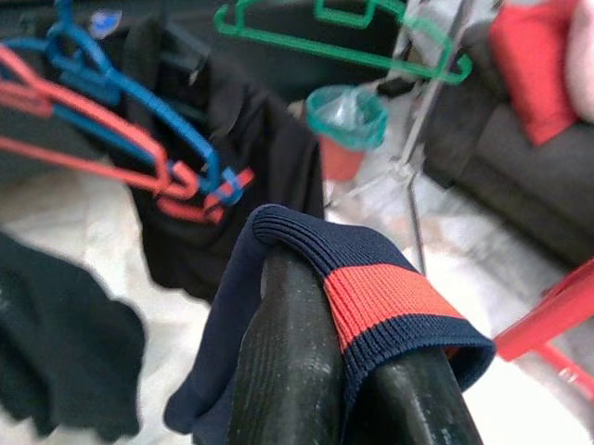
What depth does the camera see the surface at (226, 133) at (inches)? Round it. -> Approximately 16in
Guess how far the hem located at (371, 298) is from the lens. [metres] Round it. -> Approximately 0.06m
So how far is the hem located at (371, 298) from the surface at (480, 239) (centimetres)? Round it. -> Approximately 133cm
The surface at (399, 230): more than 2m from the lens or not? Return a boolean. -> False
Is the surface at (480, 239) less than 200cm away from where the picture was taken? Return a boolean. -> True
